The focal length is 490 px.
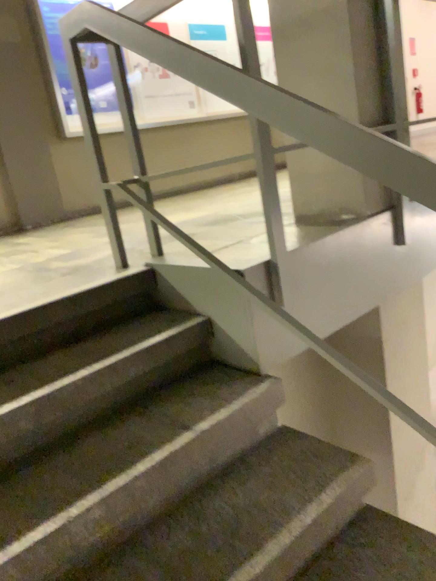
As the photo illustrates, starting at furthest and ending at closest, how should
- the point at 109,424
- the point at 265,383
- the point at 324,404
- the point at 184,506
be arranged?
the point at 324,404 → the point at 265,383 → the point at 109,424 → the point at 184,506

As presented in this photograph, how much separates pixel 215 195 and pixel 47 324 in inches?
92.5

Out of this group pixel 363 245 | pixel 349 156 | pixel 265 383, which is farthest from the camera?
pixel 363 245

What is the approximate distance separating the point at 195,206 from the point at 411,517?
2.22m

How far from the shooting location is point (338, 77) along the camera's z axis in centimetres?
183

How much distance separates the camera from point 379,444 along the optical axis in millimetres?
2230

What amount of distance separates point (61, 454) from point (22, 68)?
410cm

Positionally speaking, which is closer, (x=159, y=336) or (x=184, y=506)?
(x=184, y=506)

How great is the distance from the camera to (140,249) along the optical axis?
2486 mm

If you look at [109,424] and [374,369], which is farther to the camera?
[374,369]

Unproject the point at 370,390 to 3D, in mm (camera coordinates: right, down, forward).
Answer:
(378, 262, 1203)

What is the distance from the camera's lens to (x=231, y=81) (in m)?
1.21

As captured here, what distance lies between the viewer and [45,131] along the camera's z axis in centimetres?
454

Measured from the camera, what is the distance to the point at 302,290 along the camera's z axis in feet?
5.31

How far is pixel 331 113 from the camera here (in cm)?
108

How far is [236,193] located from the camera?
12.2 feet

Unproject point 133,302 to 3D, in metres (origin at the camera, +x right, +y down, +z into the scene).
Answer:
(-0.30, 0.06, 1.77)

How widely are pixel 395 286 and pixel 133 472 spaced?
4.36ft

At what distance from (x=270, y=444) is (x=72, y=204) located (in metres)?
3.84

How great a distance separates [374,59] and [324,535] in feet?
5.37

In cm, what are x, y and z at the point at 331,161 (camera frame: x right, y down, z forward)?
(46, -49, 196)

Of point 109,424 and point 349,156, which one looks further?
point 109,424

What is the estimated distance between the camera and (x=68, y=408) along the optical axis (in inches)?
52.2
